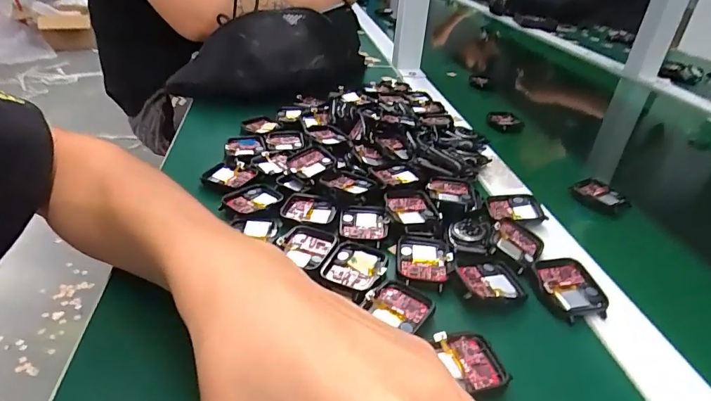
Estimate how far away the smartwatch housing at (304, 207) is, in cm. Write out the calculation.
Endpoints: (282, 205), (336, 213)
Real span ≈ 4.3 cm
Apparent span = √((336 − 282)² + (213 − 205)²) = 55 px
Focal length ≈ 440 px
Depth = focal length × real span ÷ apparent span = 440 × 4.3 ÷ 55 = 34.4 cm
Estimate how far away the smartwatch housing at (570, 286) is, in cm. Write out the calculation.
Endpoints: (553, 259), (603, 319)
Real span ≈ 5.1 cm
Apparent span = √((603 − 553)² + (319 − 259)²) = 78 px
Depth = focal length × real span ÷ apparent span = 440 × 5.1 ÷ 78 = 28.8 cm
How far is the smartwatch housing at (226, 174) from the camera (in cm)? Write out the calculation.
Endpoints: (202, 174), (256, 177)
Real span ≈ 4.8 cm
Apparent span = √((256 − 202)² + (177 − 174)²) = 54 px
Depth = focal length × real span ÷ apparent span = 440 × 4.8 ÷ 54 = 39.1 cm
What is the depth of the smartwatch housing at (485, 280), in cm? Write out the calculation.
Endpoints: (455, 267), (525, 295)
Real span ≈ 4.9 cm
Apparent span = √((525 − 455)² + (295 − 267)²) = 75 px
Depth = focal length × real span ÷ apparent span = 440 × 4.9 ÷ 75 = 28.7 cm
